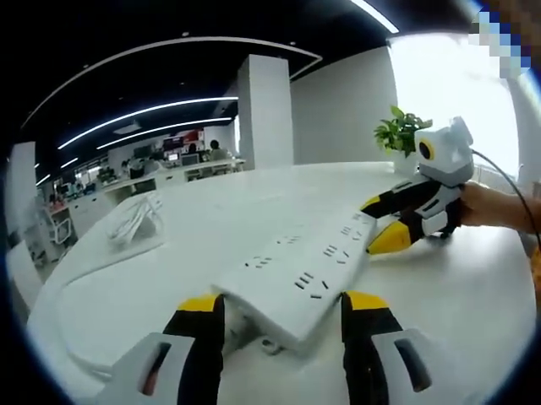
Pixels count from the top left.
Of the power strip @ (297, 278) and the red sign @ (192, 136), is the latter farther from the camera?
yes
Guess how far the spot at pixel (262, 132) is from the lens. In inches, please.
108.4 in
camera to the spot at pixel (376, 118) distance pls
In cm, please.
199.9 cm
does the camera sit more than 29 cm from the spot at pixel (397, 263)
no
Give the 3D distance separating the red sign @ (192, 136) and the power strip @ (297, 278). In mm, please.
5754 mm
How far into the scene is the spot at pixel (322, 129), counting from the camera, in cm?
293.0 cm
